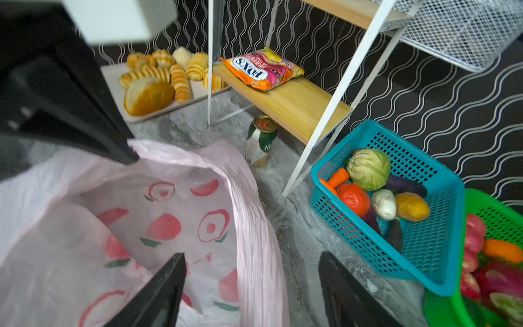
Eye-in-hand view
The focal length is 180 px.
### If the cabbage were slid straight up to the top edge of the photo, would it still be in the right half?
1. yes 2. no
1. yes

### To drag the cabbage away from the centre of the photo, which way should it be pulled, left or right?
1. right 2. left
1. right

